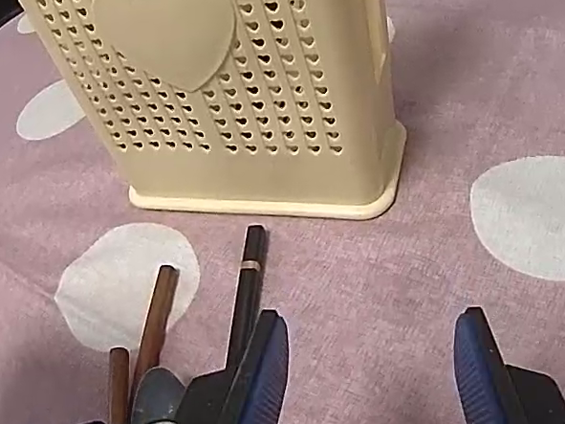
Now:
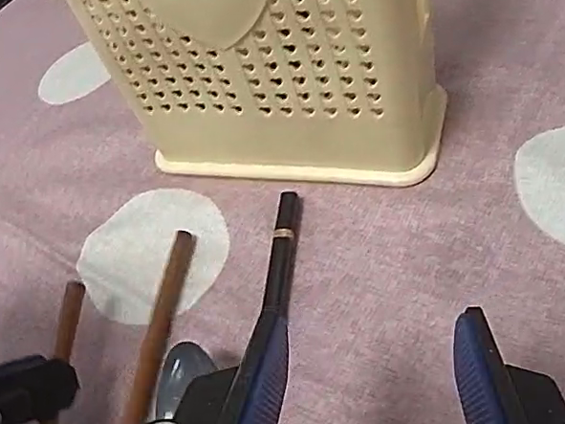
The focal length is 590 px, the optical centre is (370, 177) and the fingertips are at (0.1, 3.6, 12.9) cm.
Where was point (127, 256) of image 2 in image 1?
[102, 288]
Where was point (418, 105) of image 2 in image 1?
[376, 142]
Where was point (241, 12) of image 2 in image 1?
[206, 57]
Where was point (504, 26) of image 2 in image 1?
[462, 62]
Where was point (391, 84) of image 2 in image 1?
[349, 123]
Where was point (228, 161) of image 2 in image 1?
[198, 196]
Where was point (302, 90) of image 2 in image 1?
[265, 129]
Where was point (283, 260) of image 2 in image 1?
[250, 291]
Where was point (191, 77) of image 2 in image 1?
[161, 116]
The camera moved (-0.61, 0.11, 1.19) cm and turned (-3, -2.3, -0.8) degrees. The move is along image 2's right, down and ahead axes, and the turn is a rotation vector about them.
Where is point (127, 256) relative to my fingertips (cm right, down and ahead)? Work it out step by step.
In image 1: (102, 288)
Lens distortion: too large to triangulate
Depth by eye ≈ 23.6 cm
Right of the camera ≈ -10.4 cm
Down from the camera ≈ 3.4 cm
Offset = (right, down, depth) - fingertips = (-10.4, 3.4, 23.6) - (0.1, 3.6, 12.9) = (-10.5, -0.2, 10.7) cm
Between the fingers? no
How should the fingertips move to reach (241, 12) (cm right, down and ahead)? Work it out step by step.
In image 1: (206, 57)
Lens distortion: too large to triangulate
Depth by eye ≈ 18.7 cm
Right of the camera ≈ -4.3 cm
Down from the camera ≈ -5.5 cm
Offset = (right, down, depth) - fingertips = (-4.3, -5.5, 18.7) - (0.1, 3.6, 12.9) = (-4.4, -9.1, 5.8) cm
Between the fingers? no
